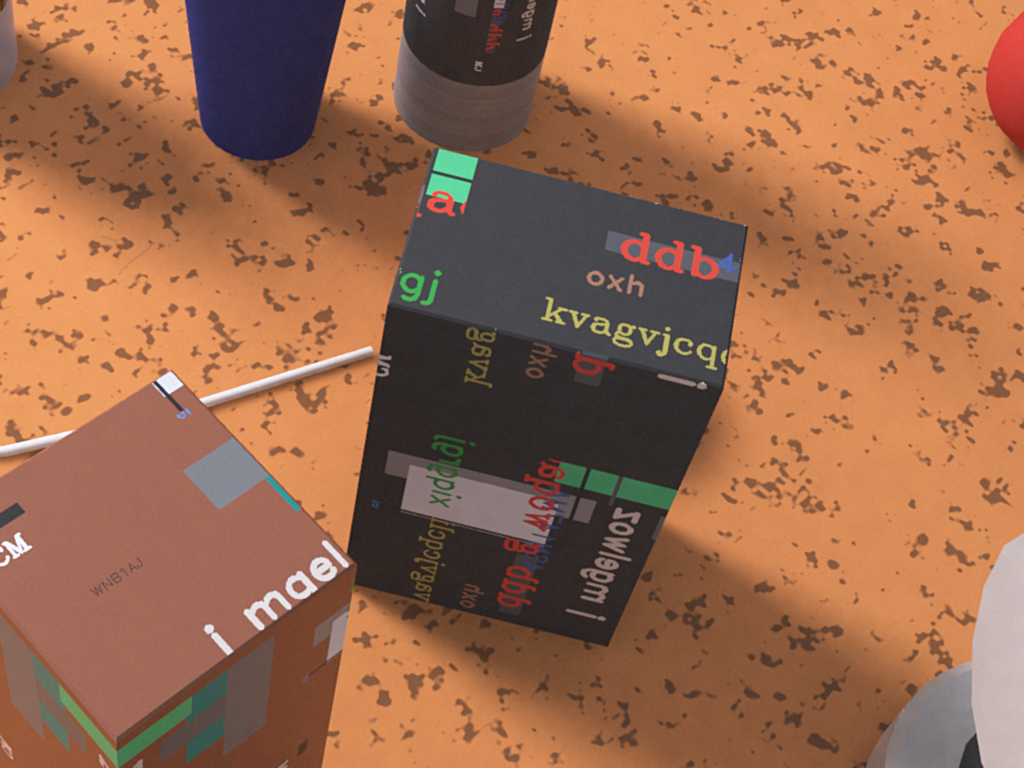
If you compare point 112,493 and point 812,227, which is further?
point 812,227

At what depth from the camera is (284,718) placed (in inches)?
18.54

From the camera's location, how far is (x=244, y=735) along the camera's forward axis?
45.7cm

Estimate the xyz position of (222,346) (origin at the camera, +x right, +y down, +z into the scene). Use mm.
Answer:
(-110, -14, 689)

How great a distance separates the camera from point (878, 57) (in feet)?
2.733

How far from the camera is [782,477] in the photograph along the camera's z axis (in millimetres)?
695

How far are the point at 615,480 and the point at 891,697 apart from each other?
163 mm

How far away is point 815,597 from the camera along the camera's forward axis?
667 millimetres

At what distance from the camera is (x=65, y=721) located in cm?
42.1

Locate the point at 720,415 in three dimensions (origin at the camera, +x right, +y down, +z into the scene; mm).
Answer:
(81, 12, 706)

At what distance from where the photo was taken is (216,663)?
40.8 cm

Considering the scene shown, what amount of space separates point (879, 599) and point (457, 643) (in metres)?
0.160

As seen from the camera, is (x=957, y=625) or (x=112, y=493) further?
(x=957, y=625)

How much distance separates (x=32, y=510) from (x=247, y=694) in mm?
67

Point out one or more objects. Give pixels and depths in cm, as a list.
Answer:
- box (539, 394): 52.5 cm

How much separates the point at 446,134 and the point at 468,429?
9.42 inches

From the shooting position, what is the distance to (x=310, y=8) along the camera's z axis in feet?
2.186

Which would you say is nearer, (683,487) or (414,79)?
(683,487)
